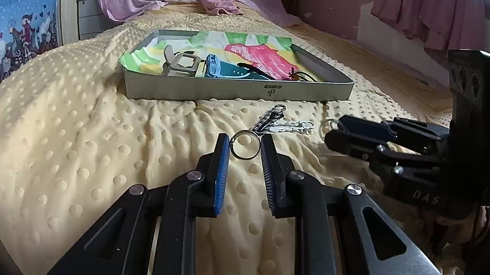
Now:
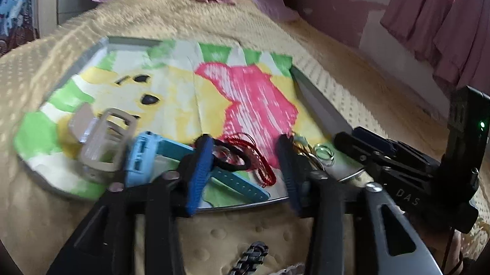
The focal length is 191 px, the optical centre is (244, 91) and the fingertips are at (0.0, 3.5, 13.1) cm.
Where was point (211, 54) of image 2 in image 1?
[234, 39]
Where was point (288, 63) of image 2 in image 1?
[289, 42]
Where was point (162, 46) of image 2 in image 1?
[199, 35]
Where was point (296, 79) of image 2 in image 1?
[296, 52]
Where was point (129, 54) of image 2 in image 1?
[175, 41]
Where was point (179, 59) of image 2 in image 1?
[212, 43]
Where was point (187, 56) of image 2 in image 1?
[217, 41]
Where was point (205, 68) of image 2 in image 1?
[231, 47]
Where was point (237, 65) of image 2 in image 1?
[252, 44]
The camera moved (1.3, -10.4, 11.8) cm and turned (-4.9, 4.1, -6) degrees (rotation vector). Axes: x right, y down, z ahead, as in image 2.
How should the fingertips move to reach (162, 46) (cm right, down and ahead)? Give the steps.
Match in image 1: (199, 35)
Lens distortion: small
Corrected for the turn = (199, 35) rotated by (4.9, -4.1, 6) degrees = (190, 10)
Shift in y = 10 - 46 = -36 px
Pixels from centre = 10 - 91 = -81 px
Depth = (focal length × move down - pixels from centre × move ahead) / shift = (191 × (-10.4) - (-81) × 11.8) / (-36) = (-1986.4 - (-955.8)) / (-36) = -1030.6 / (-36) = 28.6 cm
Right of the camera ≈ -13.4 cm
Down from the camera ≈ -7.3 cm
Offset = (right, down, depth) - fingertips = (-13.4, -7.3, 28.6) - (0.0, 3.5, 13.1) = (-13.4, -10.8, 15.5) cm
Would closing now pinch that exact spot? no
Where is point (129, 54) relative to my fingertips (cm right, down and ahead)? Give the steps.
Match in image 1: (175, 41)
Lens distortion: noticeable, but triangulation still works here
Corrected for the turn = (175, 41) rotated by (4.9, -4.1, 6) degrees = (164, 13)
Shift in y = 13 - 54 = -41 px
Pixels from centre = 13 - 91 = -78 px
Depth = (focal length × move down - pixels from centre × move ahead) / shift = (191 × (-10.4) - (-78) × 11.8) / (-41) = (-1986.4 - (-920.4)) / (-41) = -1066 / (-41) = 26.0 cm
Right of the camera ≈ -18.2 cm
Down from the camera ≈ -5.9 cm
Offset = (right, down, depth) - fingertips = (-18.2, -5.9, 26.0) - (0.0, 3.5, 13.1) = (-18.2, -9.4, 12.9) cm
Would closing now pinch that exact spot? no
